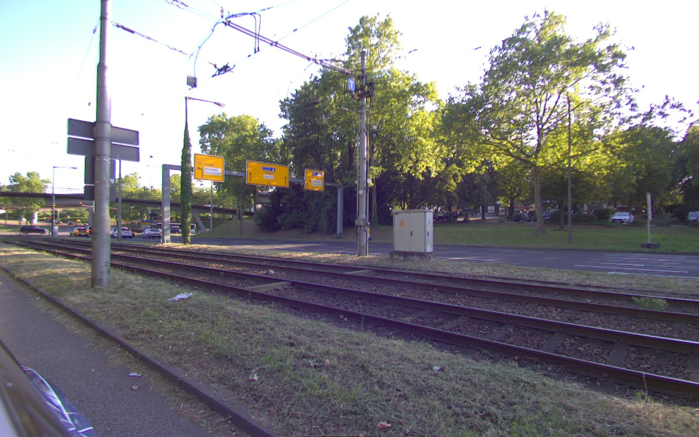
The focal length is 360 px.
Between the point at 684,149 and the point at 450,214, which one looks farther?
the point at 450,214

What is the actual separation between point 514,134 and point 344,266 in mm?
23097

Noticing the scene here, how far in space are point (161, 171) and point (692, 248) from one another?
111 feet

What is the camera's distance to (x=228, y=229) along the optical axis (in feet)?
199

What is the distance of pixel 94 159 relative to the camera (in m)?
7.87

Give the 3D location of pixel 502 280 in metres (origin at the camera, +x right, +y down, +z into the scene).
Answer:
(4.16, 1.62, 9.53)

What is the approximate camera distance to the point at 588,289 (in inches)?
303

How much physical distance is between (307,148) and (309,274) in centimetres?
3696

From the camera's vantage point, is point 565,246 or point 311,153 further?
point 311,153

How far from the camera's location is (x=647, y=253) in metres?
20.5

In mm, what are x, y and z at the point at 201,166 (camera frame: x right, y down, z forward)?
(-11161, -3831, 28484)

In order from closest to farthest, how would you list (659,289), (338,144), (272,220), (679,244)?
(659,289)
(679,244)
(338,144)
(272,220)

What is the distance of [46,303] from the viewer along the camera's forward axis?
271 inches

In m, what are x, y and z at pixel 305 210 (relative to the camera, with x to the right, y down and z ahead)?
(-5.34, -0.92, 50.62)

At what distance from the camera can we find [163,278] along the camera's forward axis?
10.4 meters

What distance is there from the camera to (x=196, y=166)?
2821cm

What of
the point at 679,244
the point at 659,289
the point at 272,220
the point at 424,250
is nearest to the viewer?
the point at 659,289

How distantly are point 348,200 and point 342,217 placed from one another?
3.81m

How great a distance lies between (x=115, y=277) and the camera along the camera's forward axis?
943 centimetres

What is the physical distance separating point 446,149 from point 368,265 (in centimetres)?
2287

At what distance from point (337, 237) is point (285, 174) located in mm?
9380

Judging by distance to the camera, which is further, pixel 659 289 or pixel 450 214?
pixel 450 214

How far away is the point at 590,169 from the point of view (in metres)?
28.1
